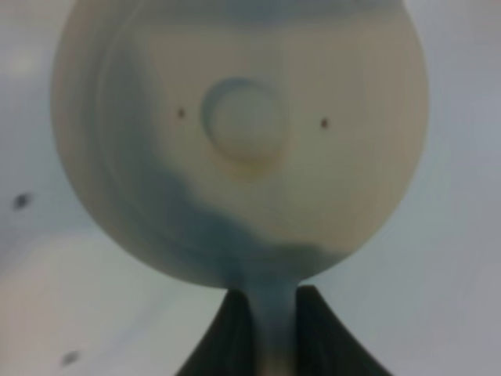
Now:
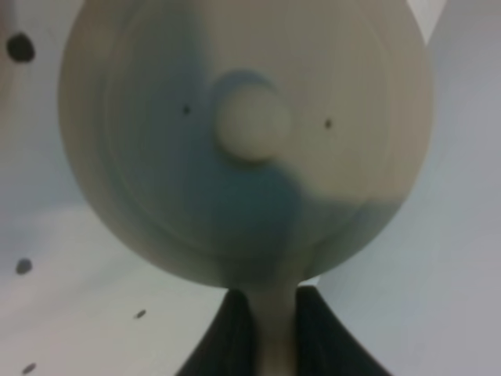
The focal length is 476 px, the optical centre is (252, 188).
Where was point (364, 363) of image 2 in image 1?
on the gripper
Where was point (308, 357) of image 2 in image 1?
on the gripper
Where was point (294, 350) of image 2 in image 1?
on the gripper
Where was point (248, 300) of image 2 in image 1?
on the gripper
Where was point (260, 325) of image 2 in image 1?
on the gripper
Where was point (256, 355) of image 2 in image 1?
on the gripper
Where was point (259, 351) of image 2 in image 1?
on the gripper
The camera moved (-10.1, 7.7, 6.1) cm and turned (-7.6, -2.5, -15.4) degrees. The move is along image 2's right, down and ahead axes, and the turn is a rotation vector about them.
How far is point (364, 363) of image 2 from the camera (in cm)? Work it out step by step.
In image 1: it moves with the camera, so can't triangulate
Depth by eye ≈ 8.2 cm
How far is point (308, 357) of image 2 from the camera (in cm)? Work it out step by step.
In image 1: it moves with the camera, so can't triangulate
Depth by eye ≈ 9.2 cm
